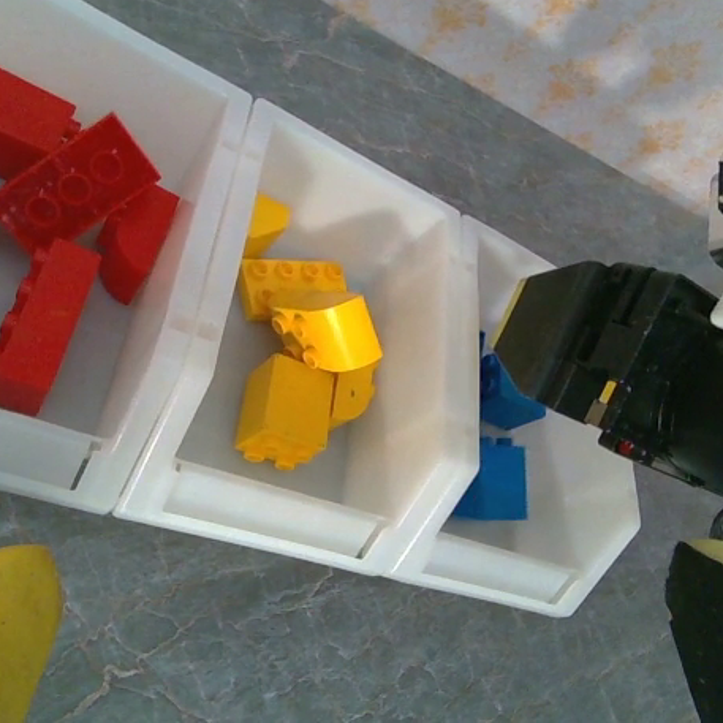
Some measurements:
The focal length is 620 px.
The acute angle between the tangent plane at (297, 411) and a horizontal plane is 2 degrees.
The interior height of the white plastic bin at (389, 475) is 0.08 metres.
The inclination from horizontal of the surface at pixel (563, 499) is 88 degrees.
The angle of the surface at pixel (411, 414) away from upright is 2 degrees.
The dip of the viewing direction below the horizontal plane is 49 degrees.
